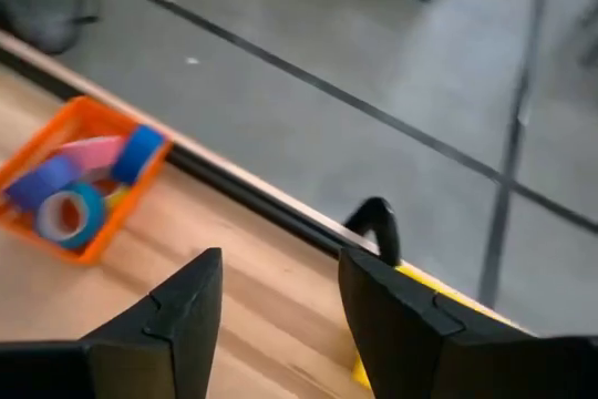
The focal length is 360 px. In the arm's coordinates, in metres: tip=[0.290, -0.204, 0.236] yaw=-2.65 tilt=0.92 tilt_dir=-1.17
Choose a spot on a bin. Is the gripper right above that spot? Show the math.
Bin: at (1, 205)
Spot straight below the gripper: (229, 367)
Offset right in the picture ≈ -0.211 m
Offset up in the picture ≈ 0.120 m
Picture right, in the arm's axes = (cos(yaw), sin(yaw)) = (cos(-2.65), sin(-2.65)) = (-0.882, -0.472)
Picture up, in the arm's axes = (-sin(yaw), cos(yaw)) = (0.472, -0.882)
Move = offset right * picture right + offset up * picture up = -0.211 * (-0.882, -0.472) + 0.120 * (0.472, -0.882) = (0.243, -0.006) m
New position = tip + move = (0.290, -0.204) + (0.243, -0.006) = (0.533, -0.210) m
Distance to move = sqrt(0.243^2 + (-0.006)^2) = 0.243 m
Lined up (within 0.02 m)? 0.243 >= 0.02, so no
